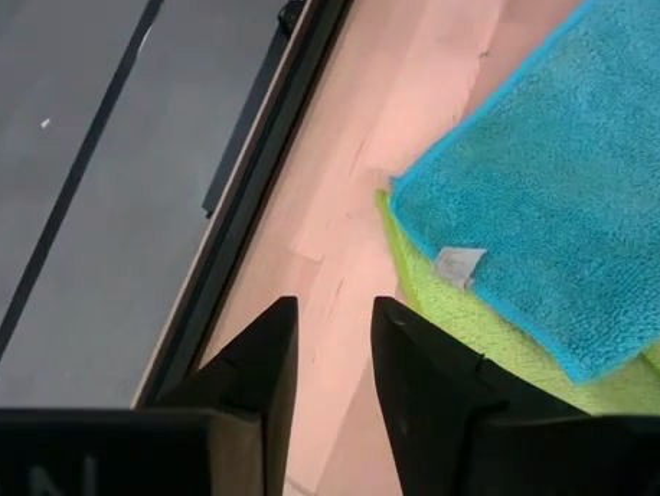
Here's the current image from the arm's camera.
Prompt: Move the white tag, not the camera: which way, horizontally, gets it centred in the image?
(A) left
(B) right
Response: A

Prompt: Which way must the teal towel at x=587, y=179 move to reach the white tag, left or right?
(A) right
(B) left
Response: B

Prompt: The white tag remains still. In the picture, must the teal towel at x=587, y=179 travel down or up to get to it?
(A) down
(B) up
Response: A

